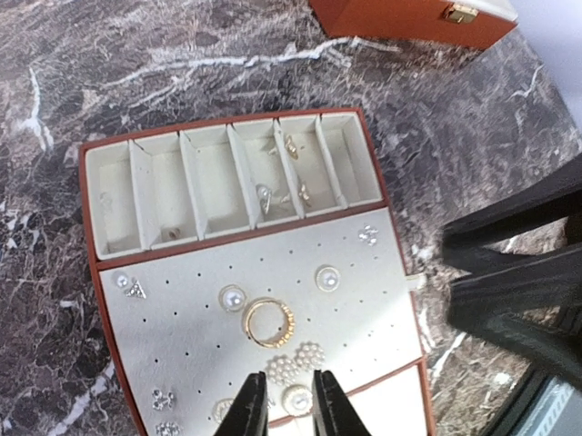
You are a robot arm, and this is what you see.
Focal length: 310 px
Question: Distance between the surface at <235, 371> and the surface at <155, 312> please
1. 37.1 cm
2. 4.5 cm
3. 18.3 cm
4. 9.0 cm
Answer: 2

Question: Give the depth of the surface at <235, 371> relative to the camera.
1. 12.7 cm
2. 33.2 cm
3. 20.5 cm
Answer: 1

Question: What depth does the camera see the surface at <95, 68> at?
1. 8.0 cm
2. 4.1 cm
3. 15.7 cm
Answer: 3

